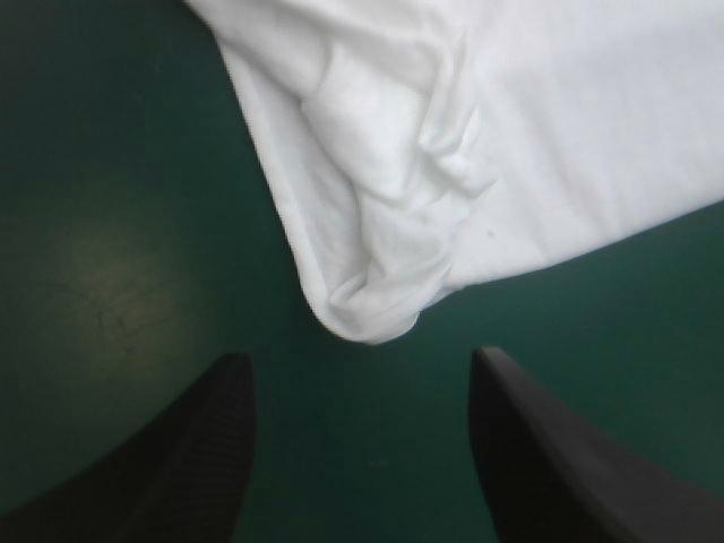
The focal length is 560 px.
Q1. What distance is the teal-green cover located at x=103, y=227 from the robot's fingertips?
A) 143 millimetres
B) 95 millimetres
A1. A) 143 millimetres

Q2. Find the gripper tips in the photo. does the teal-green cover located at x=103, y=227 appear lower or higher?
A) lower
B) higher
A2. B) higher

